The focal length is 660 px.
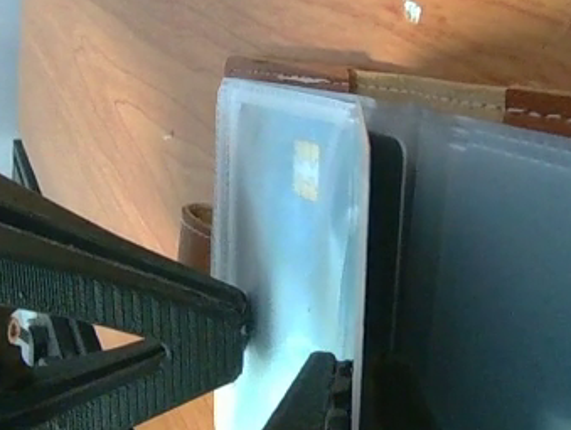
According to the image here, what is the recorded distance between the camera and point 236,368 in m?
0.144

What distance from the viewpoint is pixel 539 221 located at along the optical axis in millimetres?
79

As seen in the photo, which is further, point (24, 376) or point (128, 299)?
point (24, 376)

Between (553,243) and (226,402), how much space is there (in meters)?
0.106

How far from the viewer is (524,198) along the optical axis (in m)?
0.081

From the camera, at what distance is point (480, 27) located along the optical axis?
9.5 cm

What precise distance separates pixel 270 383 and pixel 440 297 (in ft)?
0.184

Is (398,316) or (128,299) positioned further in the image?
(128,299)

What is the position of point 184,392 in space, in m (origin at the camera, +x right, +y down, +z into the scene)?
(-0.020, 0.036, 0.142)

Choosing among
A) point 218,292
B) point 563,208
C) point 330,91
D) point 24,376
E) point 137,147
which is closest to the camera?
point 563,208

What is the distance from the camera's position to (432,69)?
0.347 feet

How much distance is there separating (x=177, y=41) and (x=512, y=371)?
0.162 m

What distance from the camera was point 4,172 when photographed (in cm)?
64.1

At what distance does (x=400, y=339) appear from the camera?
0.109m

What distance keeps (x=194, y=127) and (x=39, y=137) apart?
0.299 m

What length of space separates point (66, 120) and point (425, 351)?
1.057 feet

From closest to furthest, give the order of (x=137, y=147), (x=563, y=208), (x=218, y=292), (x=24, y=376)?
1. (x=563, y=208)
2. (x=218, y=292)
3. (x=24, y=376)
4. (x=137, y=147)

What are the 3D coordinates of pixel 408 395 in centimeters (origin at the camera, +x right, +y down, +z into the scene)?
(1.4, 2.0, 7.6)

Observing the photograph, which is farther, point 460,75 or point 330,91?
point 330,91

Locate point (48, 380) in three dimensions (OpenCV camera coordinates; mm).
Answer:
(-53, 36, 157)

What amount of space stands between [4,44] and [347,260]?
558mm

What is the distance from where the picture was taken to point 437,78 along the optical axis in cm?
10.5

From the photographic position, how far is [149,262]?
0.146m
